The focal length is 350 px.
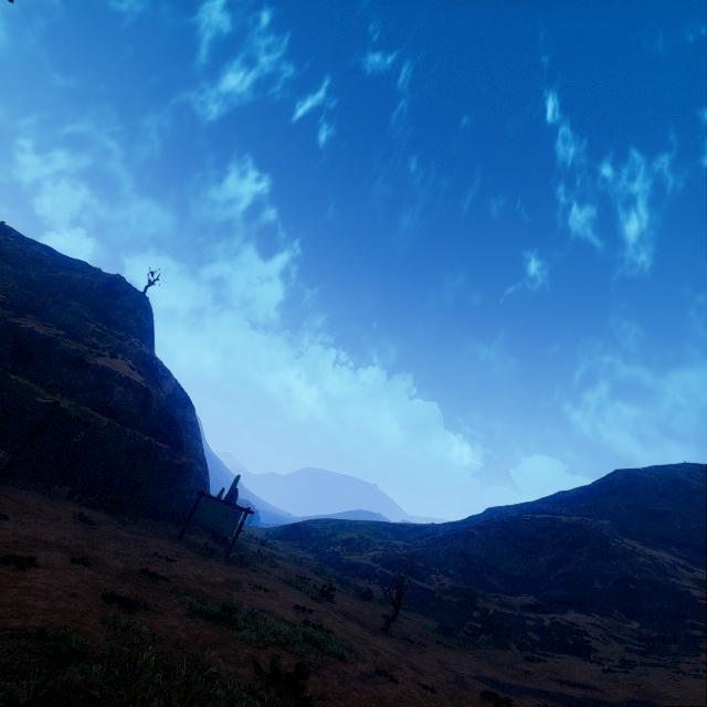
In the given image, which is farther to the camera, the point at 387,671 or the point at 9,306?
the point at 9,306

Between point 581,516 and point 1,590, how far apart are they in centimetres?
4613

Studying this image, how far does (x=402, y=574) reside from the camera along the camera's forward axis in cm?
2761

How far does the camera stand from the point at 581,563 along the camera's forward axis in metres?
25.2

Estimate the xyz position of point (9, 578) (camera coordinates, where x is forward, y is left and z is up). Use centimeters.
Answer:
(543, 529, -346)

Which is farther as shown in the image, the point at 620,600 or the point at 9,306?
the point at 9,306

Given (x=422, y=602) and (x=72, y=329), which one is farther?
(x=72, y=329)

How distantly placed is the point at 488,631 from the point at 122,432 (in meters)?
21.8

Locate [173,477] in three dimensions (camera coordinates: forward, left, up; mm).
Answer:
(21656, 10997, -7614)

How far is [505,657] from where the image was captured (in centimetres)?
1518

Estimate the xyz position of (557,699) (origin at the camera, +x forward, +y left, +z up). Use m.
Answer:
(9.99, -5.76, -9.79)

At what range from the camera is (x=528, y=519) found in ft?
105

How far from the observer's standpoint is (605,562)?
79.7 feet

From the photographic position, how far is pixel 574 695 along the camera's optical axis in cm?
1077

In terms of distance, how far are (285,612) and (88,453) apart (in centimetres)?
1209

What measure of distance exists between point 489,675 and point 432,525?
145ft

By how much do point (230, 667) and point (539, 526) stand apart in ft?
106

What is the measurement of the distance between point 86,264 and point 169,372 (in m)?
18.1

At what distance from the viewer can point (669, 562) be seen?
2455 cm

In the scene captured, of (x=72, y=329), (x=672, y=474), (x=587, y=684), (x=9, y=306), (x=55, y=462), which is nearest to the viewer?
(x=587, y=684)

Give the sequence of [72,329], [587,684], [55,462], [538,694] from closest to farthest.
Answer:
[538,694]
[587,684]
[55,462]
[72,329]

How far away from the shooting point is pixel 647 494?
36.9m

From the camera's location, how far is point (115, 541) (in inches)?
421
